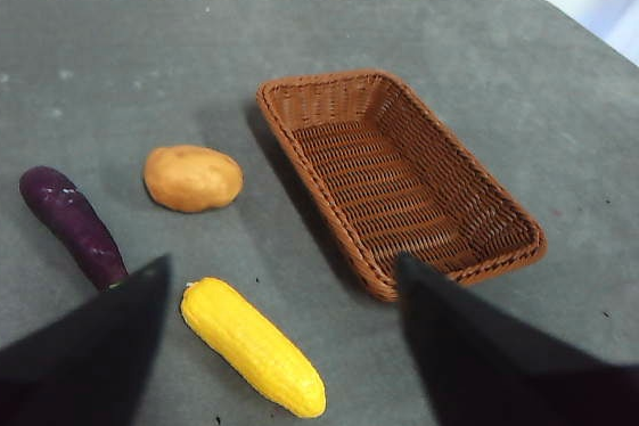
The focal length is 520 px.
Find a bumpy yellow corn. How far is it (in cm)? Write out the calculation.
Position in the image: (214, 310)
Endpoints: (189, 286), (323, 411)
Apparent size = sqrt((323 - 189)^2 + (411 - 286)^2) = 183 px
Physical size ≈ 13.4 cm
Distance = focal length * physical size / apparent size = 520 * 13.4 / 183 = 38.1 cm
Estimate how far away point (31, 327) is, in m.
0.39
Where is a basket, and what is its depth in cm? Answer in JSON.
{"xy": [394, 182], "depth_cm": 57.5}
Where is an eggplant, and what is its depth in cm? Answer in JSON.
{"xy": [50, 194], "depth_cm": 43.5}
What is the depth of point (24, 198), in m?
0.45
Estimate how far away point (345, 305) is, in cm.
45.8
